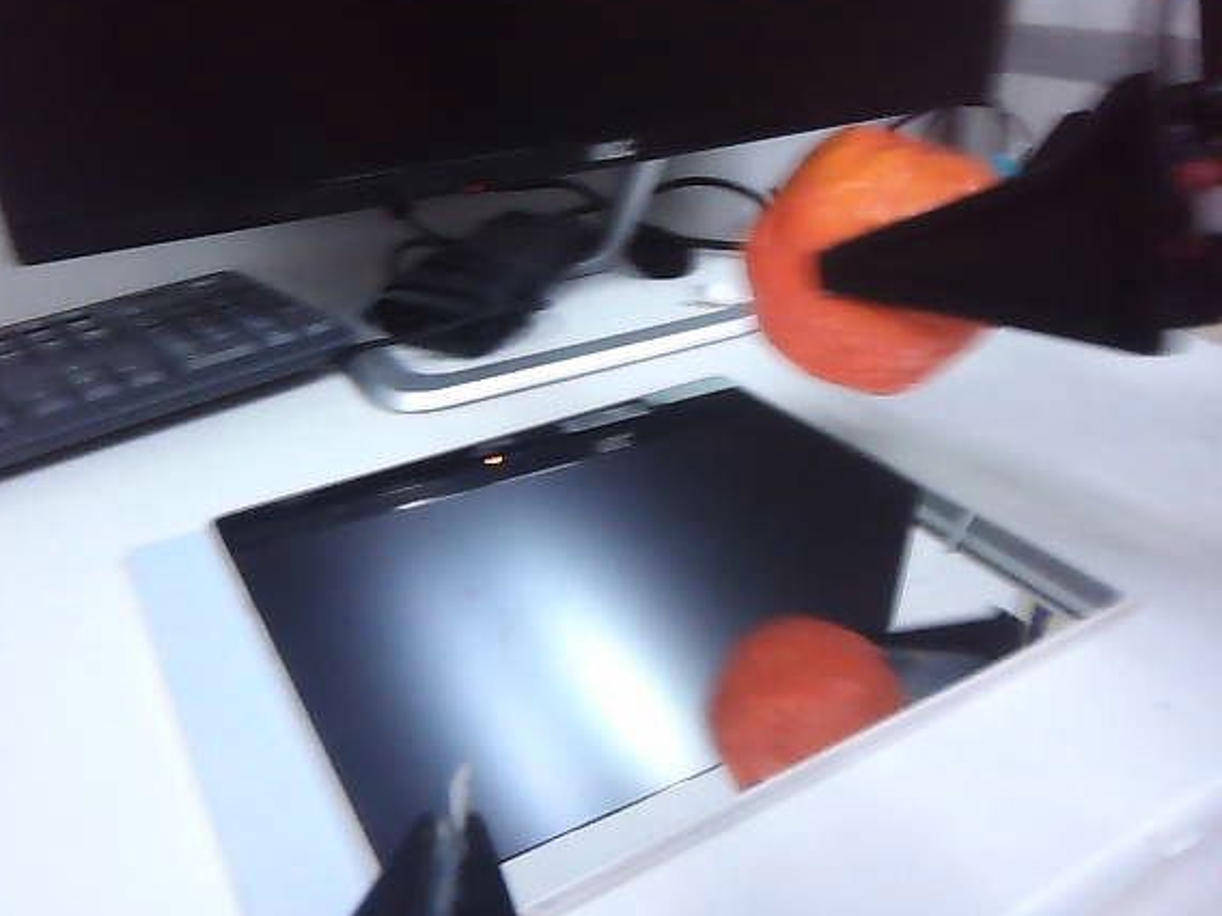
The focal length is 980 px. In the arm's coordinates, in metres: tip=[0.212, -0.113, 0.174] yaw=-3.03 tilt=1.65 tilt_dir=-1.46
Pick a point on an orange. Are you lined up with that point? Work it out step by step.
Orange: pixel (865, 184)
Going straight down, the gripper lands: below the image
Error right in the image ≈ 0.093 m
Error up in the image ≈ 0.198 m
Image right, in the arm's axes = (cos(yaw), sin(yaw)) = (cos(-3.03), sin(-3.03)) = (-0.994, -0.111)
Image up, in the arm's axes = (-sin(yaw), cos(yaw)) = (0.111, -0.994)
Move = error right × image right + error up × image up = 0.093 × (-0.994, -0.111) + 0.198 × (0.111, -0.994) = (-0.070, -0.207) m
New position = tip + move = (0.212, -0.113) + (-0.070, -0.207) = (0.142, -0.320) m
Length of the move = √((-0.070)² + (-0.207)²) = 0.219 m
Lined up (within 0.02 m)? 0.219 ≥ 0.02, so no
